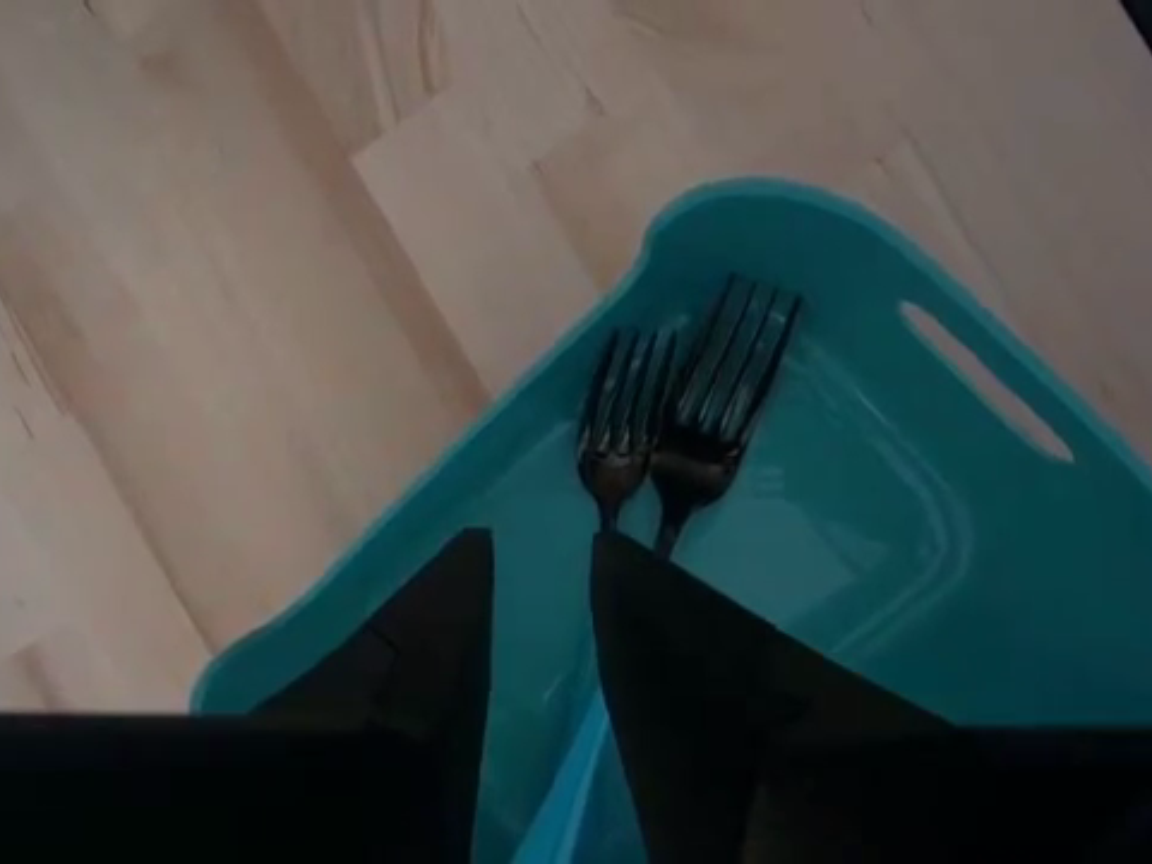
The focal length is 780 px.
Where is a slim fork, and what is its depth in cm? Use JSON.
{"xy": [721, 387], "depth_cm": 21.8}
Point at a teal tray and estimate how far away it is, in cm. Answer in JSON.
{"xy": [970, 553], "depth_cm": 21.7}
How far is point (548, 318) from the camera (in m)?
0.24
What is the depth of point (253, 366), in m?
0.27
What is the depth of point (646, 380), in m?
0.22
